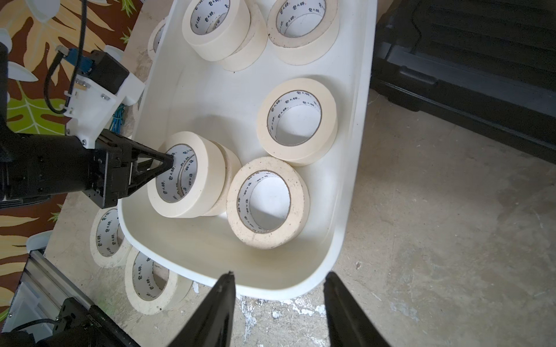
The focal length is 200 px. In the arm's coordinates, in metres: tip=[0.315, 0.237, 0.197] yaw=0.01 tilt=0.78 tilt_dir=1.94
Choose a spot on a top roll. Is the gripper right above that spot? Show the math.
Top roll: pixel (302, 39)
Going straight down, the gripper lands at: (323, 248)
Error right in the picture ≈ -0.011 m
Error up in the picture ≈ 0.284 m
Picture right, in the arm's axes = (cos(yaw), sin(yaw)) = (cos(0.01), sin(0.01)) = (1.000, 0.010)
Picture up, in the arm's axes = (-sin(yaw), cos(yaw)) = (-0.010, 1.000)
Move = error right × picture right + error up × picture up = -0.011 × (1.000, 0.010) + 0.284 × (-0.010, 1.000) = (-0.014, 0.284) m
New position = tip + move = (0.315, 0.237) + (-0.014, 0.284) = (0.301, 0.521) m
Length of the move = √((-0.014)² + 0.284²) = 0.284 m
Lined up (within 0.02 m)? 0.284 ≥ 0.02, so no
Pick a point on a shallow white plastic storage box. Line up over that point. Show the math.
Shallow white plastic storage box: pixel (201, 99)
Going straight down, the gripper lands at: (323, 248)
Error right in the picture ≈ -0.222 m
Error up in the picture ≈ 0.256 m
Picture right, in the arm's axes = (cos(yaw), sin(yaw)) = (cos(0.01), sin(0.01)) = (1.000, 0.010)
Picture up, in the arm's axes = (-sin(yaw), cos(yaw)) = (-0.010, 1.000)
Move = error right × picture right + error up × picture up = -0.222 × (1.000, 0.010) + 0.256 × (-0.010, 1.000) = (-0.225, 0.254) m
New position = tip + move = (0.315, 0.237) + (-0.225, 0.254) = (0.090, 0.491) m
Length of the move = √((-0.225)² + 0.254²) = 0.339 m
Lined up already (within 0.02 m)? 0.339 ≥ 0.02, so no
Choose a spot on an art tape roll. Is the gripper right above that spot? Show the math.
Art tape roll: pixel (296, 136)
Going straight down, the gripper lands at: (323, 248)
Error right in the picture ≈ -0.033 m
Error up in the picture ≈ 0.156 m
Picture right, in the arm's axes = (cos(yaw), sin(yaw)) = (cos(0.01), sin(0.01)) = (1.000, 0.010)
Picture up, in the arm's axes = (-sin(yaw), cos(yaw)) = (-0.010, 1.000)
Move = error right × picture right + error up × picture up = -0.033 × (1.000, 0.010) + 0.156 × (-0.010, 1.000) = (-0.035, 0.156) m
New position = tip + move = (0.315, 0.237) + (-0.035, 0.156) = (0.280, 0.393) m
Length of the move = √((-0.035)² + 0.156²) = 0.160 m
Lined up (within 0.02 m)? 0.160 ≥ 0.02, so no
